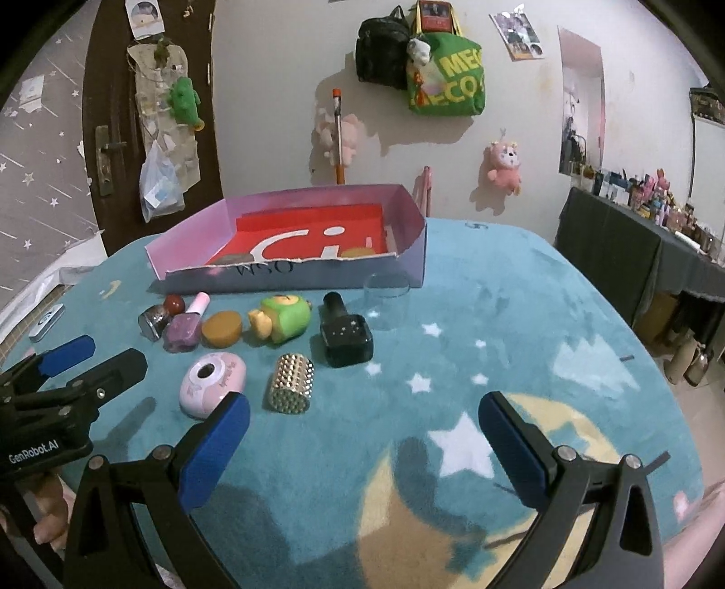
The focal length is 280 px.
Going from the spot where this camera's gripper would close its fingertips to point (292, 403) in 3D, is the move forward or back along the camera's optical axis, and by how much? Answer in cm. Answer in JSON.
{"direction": "forward", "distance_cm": 2.6}

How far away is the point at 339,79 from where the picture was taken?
90.8cm

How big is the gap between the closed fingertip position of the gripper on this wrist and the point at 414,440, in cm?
4.6

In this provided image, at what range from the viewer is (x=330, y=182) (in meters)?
1.218

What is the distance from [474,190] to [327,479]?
1.343 m

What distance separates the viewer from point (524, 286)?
27.7cm

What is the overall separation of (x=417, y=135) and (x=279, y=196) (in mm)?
939

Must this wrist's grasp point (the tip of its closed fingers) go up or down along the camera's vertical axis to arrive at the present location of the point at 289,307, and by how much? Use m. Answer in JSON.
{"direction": "up", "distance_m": 0.042}

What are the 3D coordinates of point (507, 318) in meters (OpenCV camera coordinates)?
(0.132, 0.003, 0.231)

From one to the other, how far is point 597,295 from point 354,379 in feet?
1.054

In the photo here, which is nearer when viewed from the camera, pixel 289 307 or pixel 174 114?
pixel 289 307

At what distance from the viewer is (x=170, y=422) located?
0.484ft

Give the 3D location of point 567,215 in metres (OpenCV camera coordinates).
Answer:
(1.043, -0.508, 1.073)

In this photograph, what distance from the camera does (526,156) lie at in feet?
3.279

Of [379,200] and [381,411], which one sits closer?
[381,411]

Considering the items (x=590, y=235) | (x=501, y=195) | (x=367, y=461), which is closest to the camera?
(x=367, y=461)

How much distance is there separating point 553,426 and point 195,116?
55.45 inches

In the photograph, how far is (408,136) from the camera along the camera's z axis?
1.047 metres

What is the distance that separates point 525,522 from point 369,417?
0.111 m

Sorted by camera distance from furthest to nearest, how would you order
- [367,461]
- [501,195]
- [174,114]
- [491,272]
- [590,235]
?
1. [501,195]
2. [590,235]
3. [174,114]
4. [491,272]
5. [367,461]

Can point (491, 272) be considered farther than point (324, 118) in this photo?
No

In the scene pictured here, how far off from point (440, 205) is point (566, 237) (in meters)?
0.690

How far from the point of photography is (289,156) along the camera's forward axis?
45.37 inches

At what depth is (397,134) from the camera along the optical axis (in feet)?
3.435

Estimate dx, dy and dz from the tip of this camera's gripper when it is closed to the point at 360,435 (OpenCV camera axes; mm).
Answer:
(-3, 32, 19)

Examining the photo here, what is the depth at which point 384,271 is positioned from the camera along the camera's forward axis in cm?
25.9

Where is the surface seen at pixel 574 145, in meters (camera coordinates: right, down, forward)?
(1.059, -0.850, 0.889)
